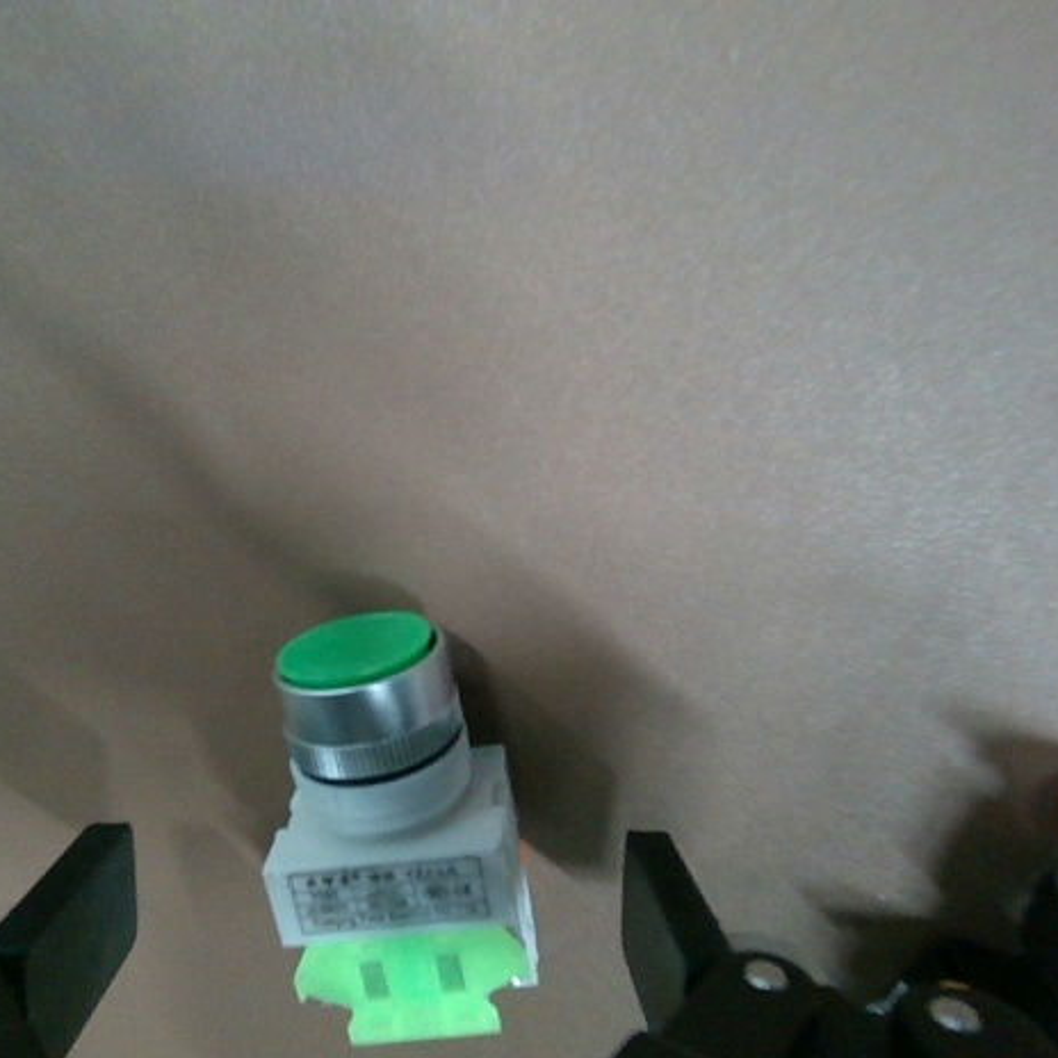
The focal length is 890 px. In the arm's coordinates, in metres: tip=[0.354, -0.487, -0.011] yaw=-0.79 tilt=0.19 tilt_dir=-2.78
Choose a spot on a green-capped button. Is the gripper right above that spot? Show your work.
Green-capped button: at (379, 799)
Spot straight below the gripper: (380, 891)
Error right in the image ≈ 0.006 m
Error up in the image ≈ 0.038 m
Image right, in the arm's axes = (cos(yaw), sin(yaw)) = (cos(-0.79), sin(-0.79)) = (0.704, -0.710)
Image up, in the arm's axes = (-sin(yaw), cos(yaw)) = (0.710, 0.704)
Move = error right × image right + error up × image up = 0.006 × (0.704, -0.710) + 0.038 × (0.710, 0.704) = (0.031, 0.022) m
Goal = tip + move = (0.354, -0.487) + (0.031, 0.022) = (0.385, -0.465) m
Length of the move = √(0.031² + 0.022²) = 0.038 m
Lined up (within 0.02 m)? 0.038 ≥ 0.02, so no
